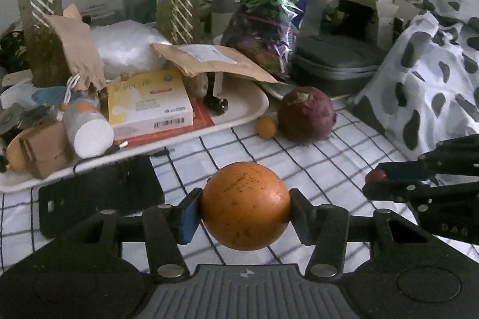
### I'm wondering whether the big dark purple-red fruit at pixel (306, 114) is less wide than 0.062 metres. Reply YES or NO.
NO

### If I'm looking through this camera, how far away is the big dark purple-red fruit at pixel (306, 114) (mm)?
roughly 313 millimetres

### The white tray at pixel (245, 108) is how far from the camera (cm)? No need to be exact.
roughly 39 centimetres

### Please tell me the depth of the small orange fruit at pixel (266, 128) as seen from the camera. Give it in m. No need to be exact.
roughly 0.34 metres

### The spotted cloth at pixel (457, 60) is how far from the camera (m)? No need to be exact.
roughly 0.38 metres

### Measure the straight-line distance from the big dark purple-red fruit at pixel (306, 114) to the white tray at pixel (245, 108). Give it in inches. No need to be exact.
roughly 4 inches

